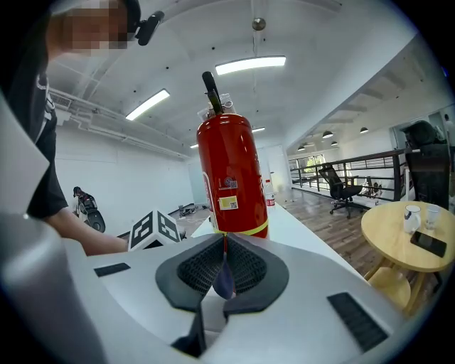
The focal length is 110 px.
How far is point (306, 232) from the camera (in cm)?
37.1
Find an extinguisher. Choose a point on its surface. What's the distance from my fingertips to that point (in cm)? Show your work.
Where the fingertips would meet: at (218, 230), depth ≈ 10.7 cm
Extinguisher: at (231, 172), depth ≈ 18.5 cm
Ahead = object depth − fingertip depth = 18.5 − 10.7 = 7.8 cm
Right of the fingertips ≈ 1.7 cm
Down from the fingertips ≈ -6.7 cm
Straight-line distance = √(ahead² + right² + down²) = √(7.8² + 1.7² + (-6.7)²) = 10.4 cm
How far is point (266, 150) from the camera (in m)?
5.05
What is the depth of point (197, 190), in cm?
555.3
